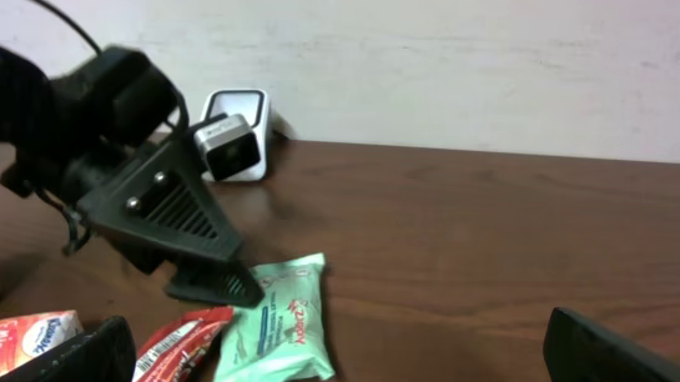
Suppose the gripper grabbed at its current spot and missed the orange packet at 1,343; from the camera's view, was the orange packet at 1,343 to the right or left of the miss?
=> Left
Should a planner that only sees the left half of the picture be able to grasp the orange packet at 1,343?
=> Yes
